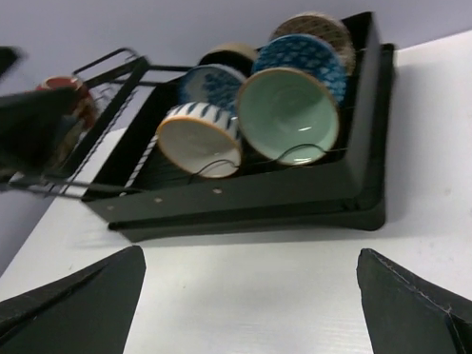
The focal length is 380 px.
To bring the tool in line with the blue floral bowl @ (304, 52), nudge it right.
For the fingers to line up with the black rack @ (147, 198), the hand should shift 15 centimeters to the left.
